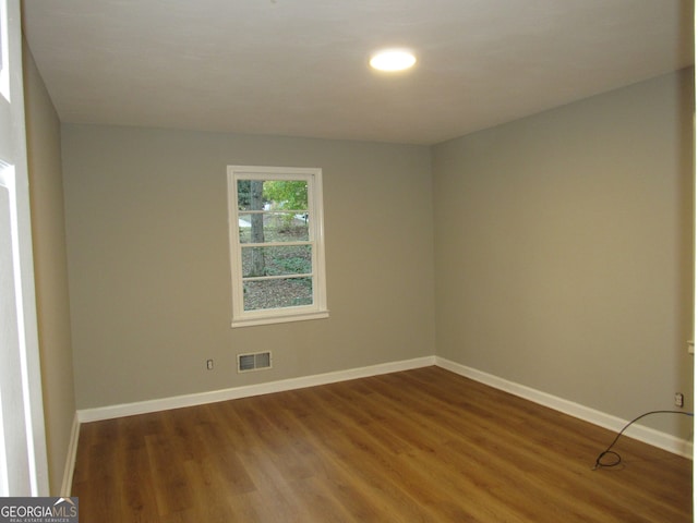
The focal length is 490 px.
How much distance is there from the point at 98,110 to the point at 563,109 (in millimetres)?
3434

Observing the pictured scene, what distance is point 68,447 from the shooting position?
10.4 feet

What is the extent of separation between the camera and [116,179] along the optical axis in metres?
4.05

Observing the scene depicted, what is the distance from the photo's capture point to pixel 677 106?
3.03 m

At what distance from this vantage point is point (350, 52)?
255cm

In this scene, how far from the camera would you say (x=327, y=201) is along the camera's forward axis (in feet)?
16.0

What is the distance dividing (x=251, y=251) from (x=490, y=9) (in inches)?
123

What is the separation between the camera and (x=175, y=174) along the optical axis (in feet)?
13.9

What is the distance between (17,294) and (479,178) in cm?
437

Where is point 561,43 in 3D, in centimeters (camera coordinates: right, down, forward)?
(107, -110, 250)

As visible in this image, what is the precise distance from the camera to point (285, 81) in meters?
2.98

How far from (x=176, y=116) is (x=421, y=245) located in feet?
9.17

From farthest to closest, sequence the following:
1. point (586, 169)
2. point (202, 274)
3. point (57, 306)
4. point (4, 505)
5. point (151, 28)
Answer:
point (202, 274) → point (586, 169) → point (57, 306) → point (151, 28) → point (4, 505)

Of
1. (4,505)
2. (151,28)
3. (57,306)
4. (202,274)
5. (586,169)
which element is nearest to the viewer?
(4,505)

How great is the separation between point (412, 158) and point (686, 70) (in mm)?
2658

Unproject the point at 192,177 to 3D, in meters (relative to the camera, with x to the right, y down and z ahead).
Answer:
(-1.36, -0.74, 4.31)

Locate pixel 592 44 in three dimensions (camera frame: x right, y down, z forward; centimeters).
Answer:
(125, -111, 253)

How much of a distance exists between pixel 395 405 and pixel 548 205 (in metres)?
2.09

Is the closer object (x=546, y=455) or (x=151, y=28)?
(x=151, y=28)

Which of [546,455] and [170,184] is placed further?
[170,184]

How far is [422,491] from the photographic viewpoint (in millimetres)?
2812

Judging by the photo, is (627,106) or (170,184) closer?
(627,106)

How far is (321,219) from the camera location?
15.9 feet
